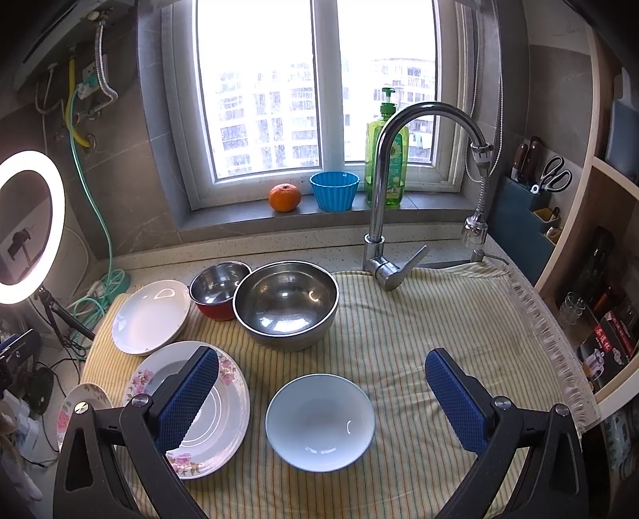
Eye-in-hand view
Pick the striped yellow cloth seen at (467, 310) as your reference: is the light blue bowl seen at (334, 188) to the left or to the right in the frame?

left

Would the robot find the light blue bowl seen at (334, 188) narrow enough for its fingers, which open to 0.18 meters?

yes

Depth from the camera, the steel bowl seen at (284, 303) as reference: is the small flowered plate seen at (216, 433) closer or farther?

closer

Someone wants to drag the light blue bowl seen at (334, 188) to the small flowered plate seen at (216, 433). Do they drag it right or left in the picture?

left

